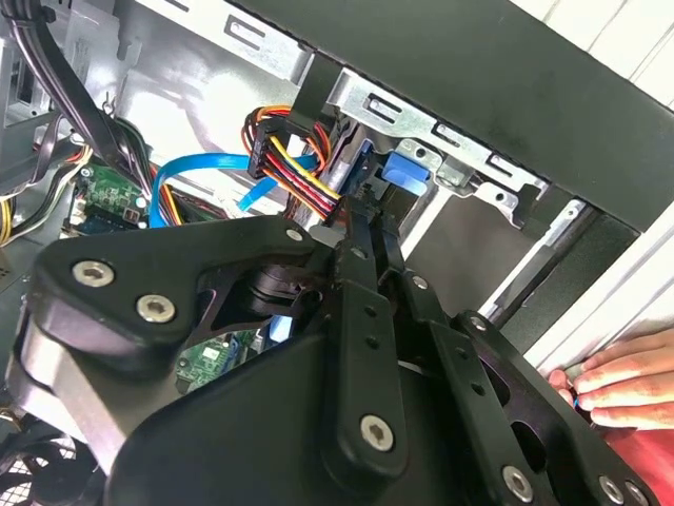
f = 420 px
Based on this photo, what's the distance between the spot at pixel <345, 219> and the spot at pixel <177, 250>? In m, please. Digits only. 0.070
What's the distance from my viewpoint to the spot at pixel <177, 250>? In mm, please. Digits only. 87
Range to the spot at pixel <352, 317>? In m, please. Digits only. 0.088
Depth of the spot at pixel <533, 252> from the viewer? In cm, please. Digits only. 16.1
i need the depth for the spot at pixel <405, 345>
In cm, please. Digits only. 11.2
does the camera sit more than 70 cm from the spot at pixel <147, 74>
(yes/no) no
